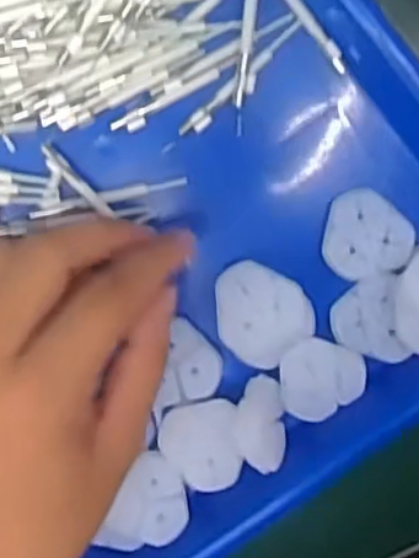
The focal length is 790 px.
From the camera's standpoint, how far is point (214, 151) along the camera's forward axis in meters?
0.342

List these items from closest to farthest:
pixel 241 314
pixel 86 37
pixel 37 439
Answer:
pixel 37 439 < pixel 86 37 < pixel 241 314

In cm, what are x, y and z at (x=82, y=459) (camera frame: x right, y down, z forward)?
(-4.5, 6.2, 28.8)

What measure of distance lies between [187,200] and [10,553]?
153 millimetres

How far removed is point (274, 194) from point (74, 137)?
0.301 ft

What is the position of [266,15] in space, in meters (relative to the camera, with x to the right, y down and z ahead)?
(0.025, -0.113, 0.331)

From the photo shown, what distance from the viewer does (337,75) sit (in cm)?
33.5

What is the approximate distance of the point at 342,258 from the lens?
345 mm

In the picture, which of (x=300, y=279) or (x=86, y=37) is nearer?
(x=86, y=37)

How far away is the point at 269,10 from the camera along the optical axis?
1.084 feet

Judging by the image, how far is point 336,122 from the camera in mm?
340

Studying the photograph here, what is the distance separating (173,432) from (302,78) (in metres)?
0.161

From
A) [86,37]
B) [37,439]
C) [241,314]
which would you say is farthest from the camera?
[241,314]

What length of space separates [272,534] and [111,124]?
218 mm

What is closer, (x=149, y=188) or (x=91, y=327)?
(x=91, y=327)

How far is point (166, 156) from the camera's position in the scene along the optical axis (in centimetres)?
33.9

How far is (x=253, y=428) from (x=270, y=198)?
0.317 ft

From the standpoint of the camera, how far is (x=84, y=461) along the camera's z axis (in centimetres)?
28.8

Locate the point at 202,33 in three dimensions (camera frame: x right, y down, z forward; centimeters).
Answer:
(-0.2, -10.4, 32.7)

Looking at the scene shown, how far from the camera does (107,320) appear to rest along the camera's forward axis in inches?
11.27

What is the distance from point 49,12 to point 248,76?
0.292ft

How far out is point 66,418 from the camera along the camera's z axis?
0.278m

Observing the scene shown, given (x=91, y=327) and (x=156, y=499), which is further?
(x=156, y=499)
